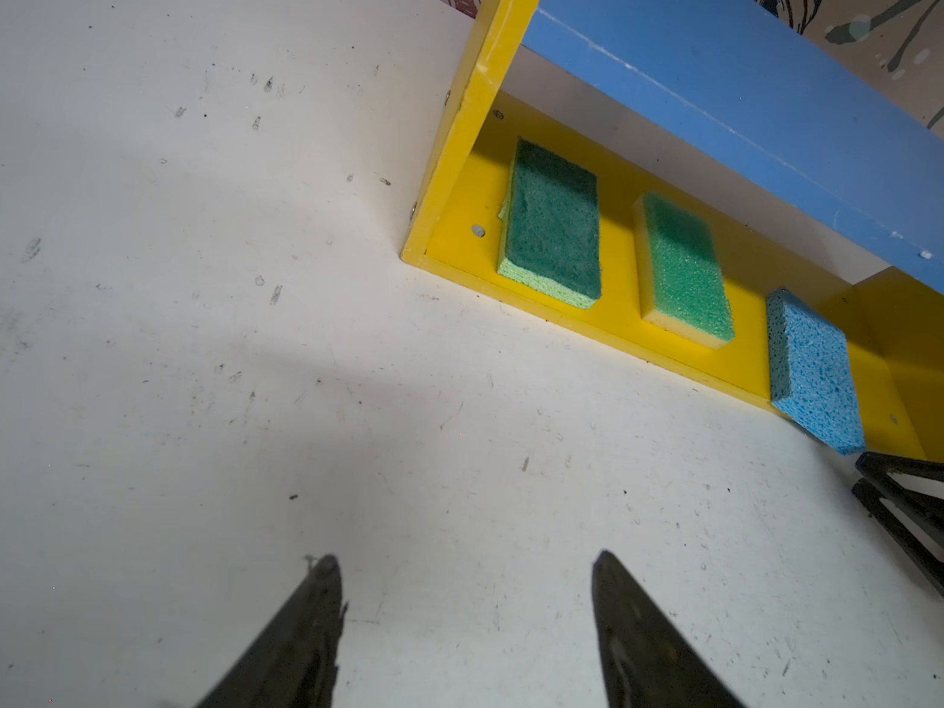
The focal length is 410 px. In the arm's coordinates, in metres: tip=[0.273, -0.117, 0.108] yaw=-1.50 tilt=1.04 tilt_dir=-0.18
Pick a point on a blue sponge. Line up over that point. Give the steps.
Blue sponge: pixel (813, 388)
Going straight down, the gripper lands at: (374, 577)
Error right in the image: about 0.324 m
Error up in the image: about 0.122 m
Image right, in the arm's axes = (cos(yaw), sin(yaw)) = (cos(-1.50), sin(-1.50)) = (0.071, -0.997)
Image up, in the arm's axes = (-sin(yaw), cos(yaw)) = (0.997, 0.071)
Move = error right * image right + error up * image up = 0.324 * (0.071, -0.997) + 0.122 * (0.997, 0.071) = (0.145, -0.314) m
Target = tip + move = (0.273, -0.117) + (0.145, -0.314) = (0.418, -0.431) m
Length of the move = sqrt(0.145^2 + (-0.314)^2) = 0.346 m
Lined up before the move (within 0.02 m)? 0.346 >= 0.02, so no
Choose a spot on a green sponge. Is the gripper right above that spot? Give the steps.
Green sponge: pixel (549, 240)
Going straight down, the gripper lands at: (374, 577)
Error right in the image: about 0.087 m
Error up in the image: about 0.180 m
Image right, in the arm's axes = (cos(yaw), sin(yaw)) = (cos(-1.50), sin(-1.50)) = (0.071, -0.997)
Image up, in the arm's axes = (-sin(yaw), cos(yaw)) = (0.997, 0.071)
Move = error right * image right + error up * image up = 0.087 * (0.071, -0.997) + 0.180 * (0.997, 0.071) = (0.186, -0.074) m
Target = tip + move = (0.273, -0.117) + (0.186, -0.074) = (0.459, -0.191) m
Length of the move = sqrt(0.186^2 + (-0.074)^2) = 0.200 m
Lined up (within 0.02 m)? 0.200 >= 0.02, so no
